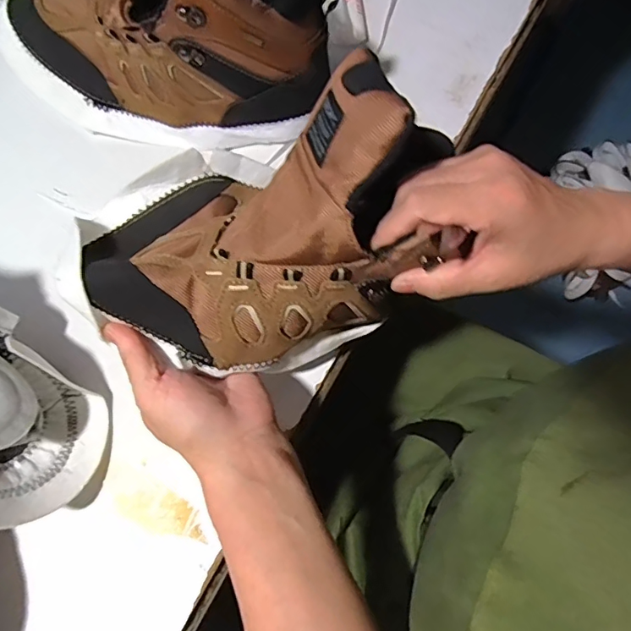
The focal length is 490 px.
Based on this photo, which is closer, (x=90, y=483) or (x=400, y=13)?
(x=90, y=483)

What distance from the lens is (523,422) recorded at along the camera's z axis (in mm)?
278

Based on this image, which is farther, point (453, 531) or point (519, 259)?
point (453, 531)

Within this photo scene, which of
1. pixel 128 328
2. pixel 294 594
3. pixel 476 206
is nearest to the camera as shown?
pixel 476 206

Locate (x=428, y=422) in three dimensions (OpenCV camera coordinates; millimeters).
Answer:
(112, 106, 487)

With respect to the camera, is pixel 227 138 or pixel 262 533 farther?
pixel 227 138

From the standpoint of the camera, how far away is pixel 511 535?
23.0 centimetres

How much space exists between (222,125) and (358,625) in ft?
1.272

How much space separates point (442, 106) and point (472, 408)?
11.53 inches

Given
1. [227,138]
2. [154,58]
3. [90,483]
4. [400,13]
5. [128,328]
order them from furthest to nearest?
[400,13] > [227,138] > [154,58] > [90,483] > [128,328]

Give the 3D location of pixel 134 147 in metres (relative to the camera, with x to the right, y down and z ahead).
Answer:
(-0.163, -0.152, 0.445)

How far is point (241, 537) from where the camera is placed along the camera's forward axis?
0.272 metres

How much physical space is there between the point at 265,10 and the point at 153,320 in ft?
0.760

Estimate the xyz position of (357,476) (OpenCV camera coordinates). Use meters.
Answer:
(0.044, 0.171, 0.522)

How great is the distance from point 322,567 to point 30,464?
209 millimetres

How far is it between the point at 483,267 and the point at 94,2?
1.263ft

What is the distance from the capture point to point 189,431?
269 mm

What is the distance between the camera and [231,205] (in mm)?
350

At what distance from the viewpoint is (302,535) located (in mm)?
279

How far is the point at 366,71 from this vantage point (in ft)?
0.829

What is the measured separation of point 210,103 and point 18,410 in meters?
0.274

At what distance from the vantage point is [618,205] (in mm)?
277

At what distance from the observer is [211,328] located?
29.2 cm
